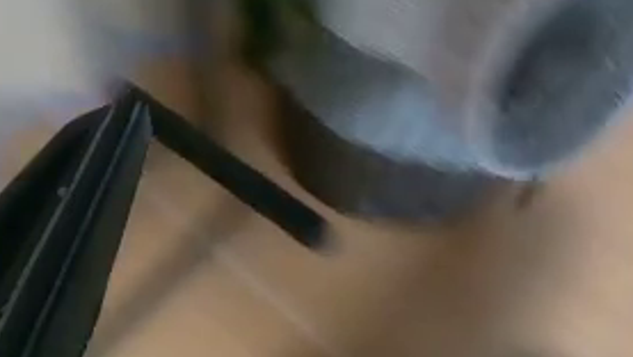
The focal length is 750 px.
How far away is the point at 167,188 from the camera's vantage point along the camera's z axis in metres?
1.025

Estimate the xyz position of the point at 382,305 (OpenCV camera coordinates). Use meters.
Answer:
(0.084, 0.161, 0.946)

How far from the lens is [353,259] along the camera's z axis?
38.53 inches

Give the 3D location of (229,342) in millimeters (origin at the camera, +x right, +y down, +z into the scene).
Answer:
(-105, 197, 911)

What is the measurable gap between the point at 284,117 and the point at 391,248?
0.736ft

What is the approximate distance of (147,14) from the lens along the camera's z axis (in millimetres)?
1095

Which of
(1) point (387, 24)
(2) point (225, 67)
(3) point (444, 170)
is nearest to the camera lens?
(1) point (387, 24)

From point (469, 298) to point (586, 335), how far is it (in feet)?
0.511

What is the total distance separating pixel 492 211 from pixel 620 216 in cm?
19.2

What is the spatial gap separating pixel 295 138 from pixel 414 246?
0.215 metres

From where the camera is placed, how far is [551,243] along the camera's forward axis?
1.014 m

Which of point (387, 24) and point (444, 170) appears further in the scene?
point (444, 170)

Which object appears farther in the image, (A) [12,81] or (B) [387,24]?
(A) [12,81]

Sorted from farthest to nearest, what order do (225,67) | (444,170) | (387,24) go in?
1. (225,67)
2. (444,170)
3. (387,24)

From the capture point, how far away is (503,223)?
3.372ft

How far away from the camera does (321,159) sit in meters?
0.947

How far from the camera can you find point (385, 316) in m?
0.939

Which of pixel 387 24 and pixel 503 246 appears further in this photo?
pixel 503 246

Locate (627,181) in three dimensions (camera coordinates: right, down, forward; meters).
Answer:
(0.464, 0.005, 1.086)

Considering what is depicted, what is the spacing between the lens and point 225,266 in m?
0.966

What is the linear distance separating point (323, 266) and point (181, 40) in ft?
1.480

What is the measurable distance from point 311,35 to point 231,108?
0.404 metres

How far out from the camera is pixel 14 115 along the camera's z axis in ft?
3.460
